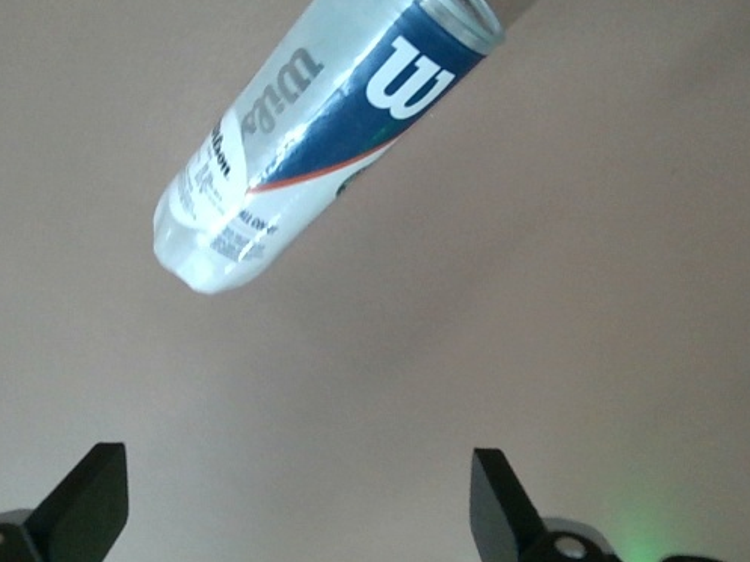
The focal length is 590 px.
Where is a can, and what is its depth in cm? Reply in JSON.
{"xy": [394, 30], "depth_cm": 23.3}
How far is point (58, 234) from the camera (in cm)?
44.1
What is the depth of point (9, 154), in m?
0.409
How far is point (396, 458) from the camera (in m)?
0.492
